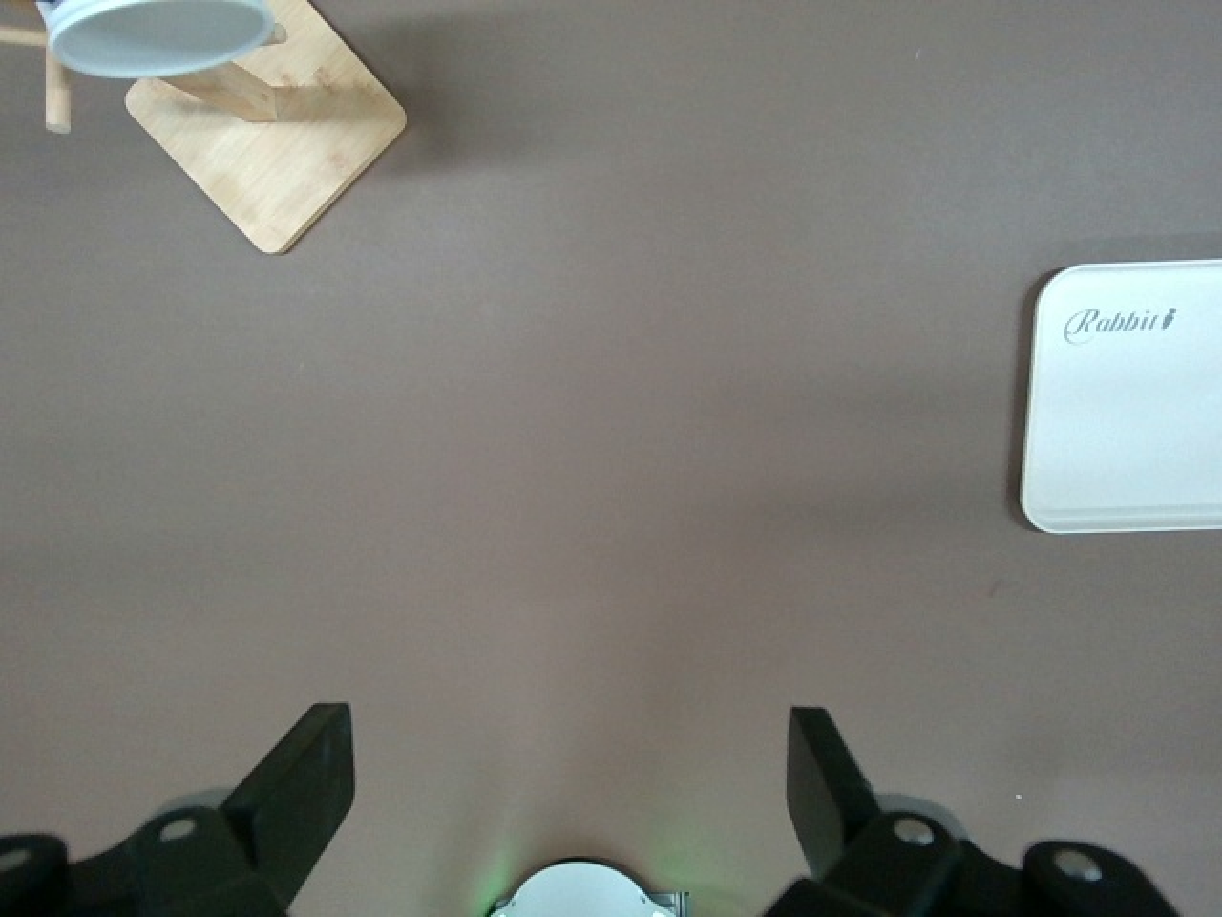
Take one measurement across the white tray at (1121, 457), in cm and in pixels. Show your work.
Physical span: about 22.1 cm
Opposite edges: (1121, 264), (1121, 530)
Span in the image = 530 - 264 = 266 px
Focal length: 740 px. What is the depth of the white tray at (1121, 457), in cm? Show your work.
Depth = focal length * physical span / span in the image = 740 * 22.1 / 266 = 61.5 cm
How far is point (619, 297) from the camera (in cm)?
60.2
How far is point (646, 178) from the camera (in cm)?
58.2
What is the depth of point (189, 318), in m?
0.614
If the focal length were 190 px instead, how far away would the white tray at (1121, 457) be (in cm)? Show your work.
Depth = focal length * physical span / span in the image = 190 * 22.1 / 266 = 15.8 cm
